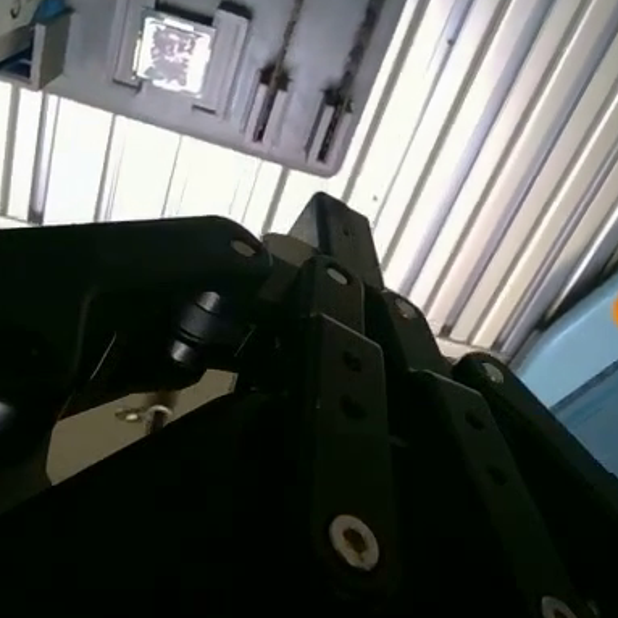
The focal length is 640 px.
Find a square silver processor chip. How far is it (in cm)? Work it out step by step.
Position in the image: (175, 47)
Endpoints: (163, 89), (181, 20)
Size in pixels = sqrt((181 - 163)**2 + (89 - 20)**2) = 71 px
Real size ~ 3.6 cm
Depth = focal length * real size / size in pixels = 640 * 3.6 / 71 = 32.5 cm
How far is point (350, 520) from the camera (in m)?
0.06
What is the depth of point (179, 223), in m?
0.11
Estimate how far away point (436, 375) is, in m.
0.10
